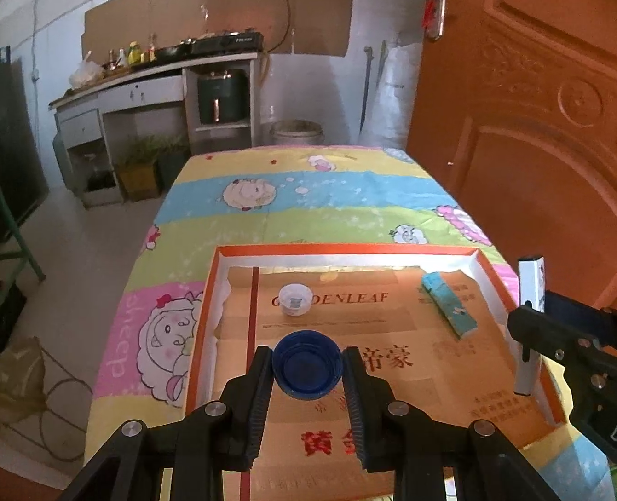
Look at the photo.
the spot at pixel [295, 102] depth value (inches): 65.5
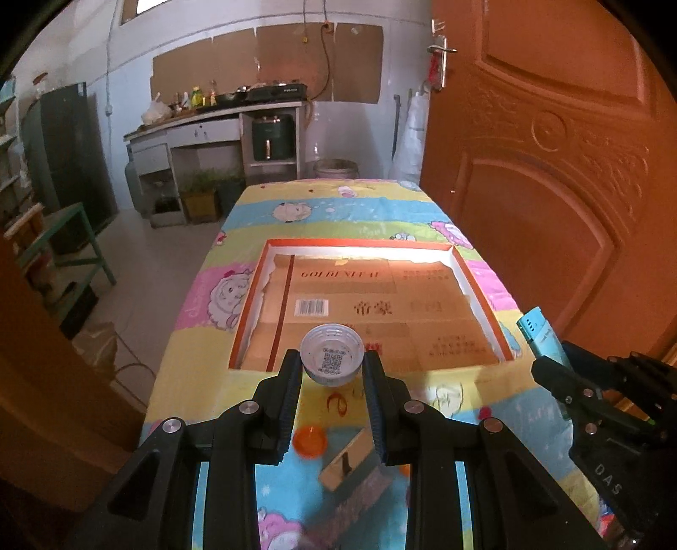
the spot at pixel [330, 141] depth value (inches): 67.7
